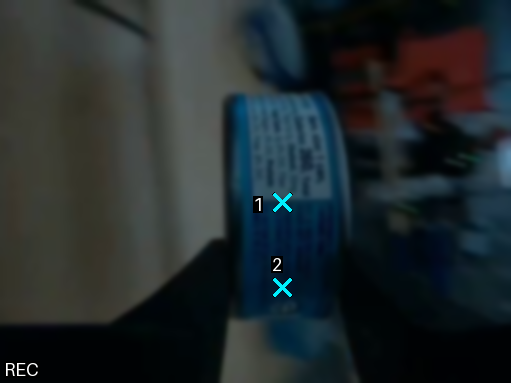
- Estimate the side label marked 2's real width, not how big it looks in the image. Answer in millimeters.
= 26
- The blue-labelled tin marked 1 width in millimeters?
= 34
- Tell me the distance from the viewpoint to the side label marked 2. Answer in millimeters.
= 96
